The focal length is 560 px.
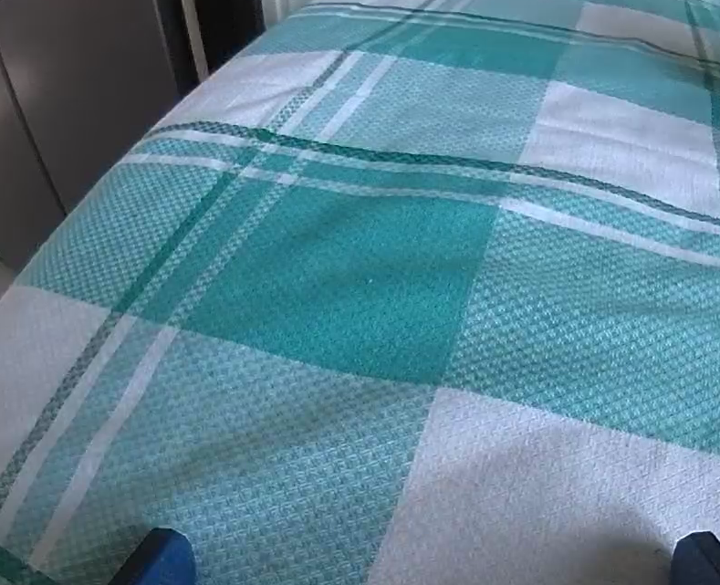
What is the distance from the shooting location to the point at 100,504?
11.6cm

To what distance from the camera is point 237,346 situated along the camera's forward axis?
0.476ft

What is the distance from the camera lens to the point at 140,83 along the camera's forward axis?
30.72 inches

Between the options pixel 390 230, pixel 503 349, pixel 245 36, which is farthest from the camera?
pixel 245 36

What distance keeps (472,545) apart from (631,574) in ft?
0.111

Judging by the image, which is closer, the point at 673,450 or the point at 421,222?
the point at 673,450

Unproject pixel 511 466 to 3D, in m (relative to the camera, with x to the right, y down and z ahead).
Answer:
(0.032, 0.037, 0.114)

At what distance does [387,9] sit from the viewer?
1.066 ft

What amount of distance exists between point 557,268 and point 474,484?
0.072 m

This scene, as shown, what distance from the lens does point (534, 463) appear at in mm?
114

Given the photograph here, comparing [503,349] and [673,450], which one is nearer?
[673,450]

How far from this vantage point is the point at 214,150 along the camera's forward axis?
0.216 m

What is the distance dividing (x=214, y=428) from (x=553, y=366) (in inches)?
3.27

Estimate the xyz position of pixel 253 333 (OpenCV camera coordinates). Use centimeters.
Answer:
(-2.8, 1.0, 14.8)

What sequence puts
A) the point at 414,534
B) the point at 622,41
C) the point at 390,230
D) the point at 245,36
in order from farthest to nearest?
the point at 245,36 → the point at 622,41 → the point at 390,230 → the point at 414,534

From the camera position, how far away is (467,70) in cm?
24.9

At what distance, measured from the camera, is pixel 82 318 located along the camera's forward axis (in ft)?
0.523

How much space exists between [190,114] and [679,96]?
22.9 centimetres

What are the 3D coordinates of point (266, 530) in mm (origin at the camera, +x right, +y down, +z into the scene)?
(-21, 49, 109)

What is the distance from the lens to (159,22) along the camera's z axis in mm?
691

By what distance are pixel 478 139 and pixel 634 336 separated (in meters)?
0.103

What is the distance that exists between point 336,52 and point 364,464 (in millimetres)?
224

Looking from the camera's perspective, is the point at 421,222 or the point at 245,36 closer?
the point at 421,222
